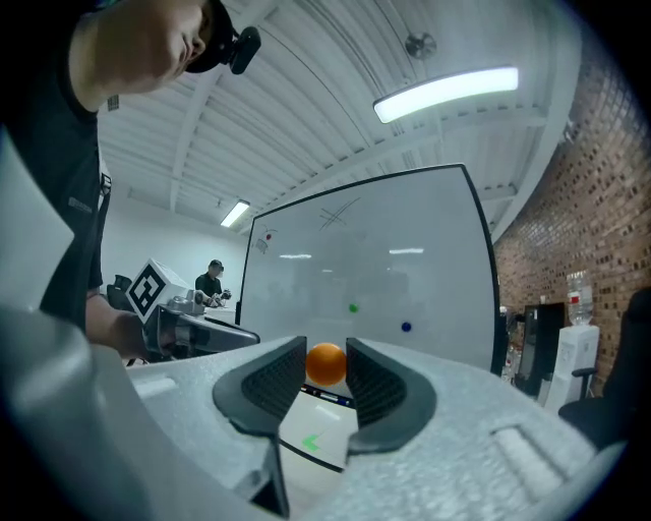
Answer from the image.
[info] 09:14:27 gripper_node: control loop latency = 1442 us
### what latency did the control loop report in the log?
the control loop reported a latency of 1442 us.

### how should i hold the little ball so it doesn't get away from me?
grip it gently around its middle from both sides so it doesn't slip out or roll off.

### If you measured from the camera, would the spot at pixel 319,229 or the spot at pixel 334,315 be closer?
The spot at pixel 334,315.

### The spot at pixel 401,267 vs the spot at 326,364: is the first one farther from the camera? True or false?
True.

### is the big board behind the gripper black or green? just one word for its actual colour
white

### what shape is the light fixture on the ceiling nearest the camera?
a long rectangle

